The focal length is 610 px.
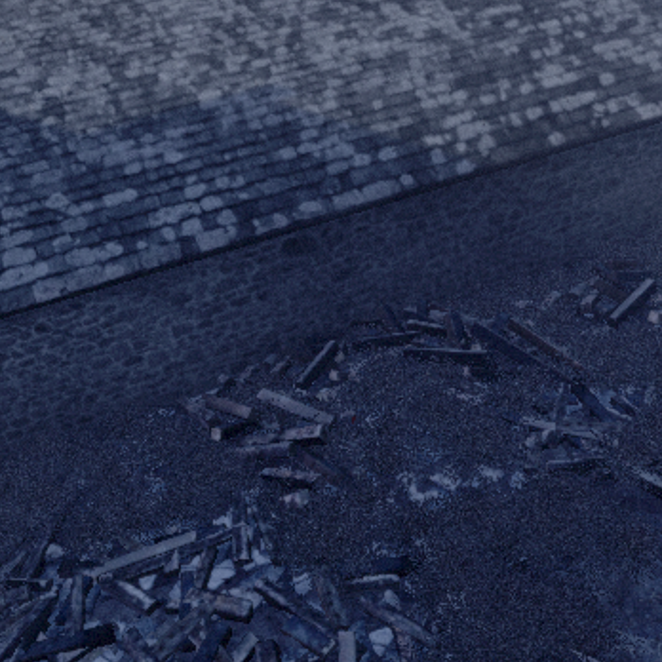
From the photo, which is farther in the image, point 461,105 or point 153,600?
point 461,105

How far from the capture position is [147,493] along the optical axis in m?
9.44

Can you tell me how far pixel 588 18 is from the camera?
1331cm

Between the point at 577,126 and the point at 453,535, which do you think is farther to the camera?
the point at 577,126

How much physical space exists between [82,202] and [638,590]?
9.79m

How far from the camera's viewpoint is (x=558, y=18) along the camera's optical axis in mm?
13178

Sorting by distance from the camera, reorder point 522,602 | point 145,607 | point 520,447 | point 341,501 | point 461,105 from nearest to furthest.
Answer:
point 522,602 → point 145,607 → point 341,501 → point 520,447 → point 461,105

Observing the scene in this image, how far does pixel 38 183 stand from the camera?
10.2 m

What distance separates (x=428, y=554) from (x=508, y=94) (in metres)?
9.04

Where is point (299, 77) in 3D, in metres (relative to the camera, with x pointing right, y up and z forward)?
(-0.56, 4.52, 11.66)

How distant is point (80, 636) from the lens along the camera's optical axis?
7.19 m

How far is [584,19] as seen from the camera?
13.3m

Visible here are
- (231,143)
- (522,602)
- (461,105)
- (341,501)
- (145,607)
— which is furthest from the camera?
(461,105)

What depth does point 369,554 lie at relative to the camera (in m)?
7.70

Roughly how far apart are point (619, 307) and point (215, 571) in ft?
28.3

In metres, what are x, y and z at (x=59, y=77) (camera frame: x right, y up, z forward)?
(-4.58, 4.21, 10.90)

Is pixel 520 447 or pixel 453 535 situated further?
pixel 520 447

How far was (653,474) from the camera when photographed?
8100 millimetres

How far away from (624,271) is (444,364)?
16.0 ft

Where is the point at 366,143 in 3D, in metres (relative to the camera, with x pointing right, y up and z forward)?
(0.64, 3.29, 11.42)

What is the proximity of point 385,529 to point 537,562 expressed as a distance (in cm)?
193

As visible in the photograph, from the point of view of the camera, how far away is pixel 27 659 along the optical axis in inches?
278

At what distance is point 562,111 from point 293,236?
5.92 m
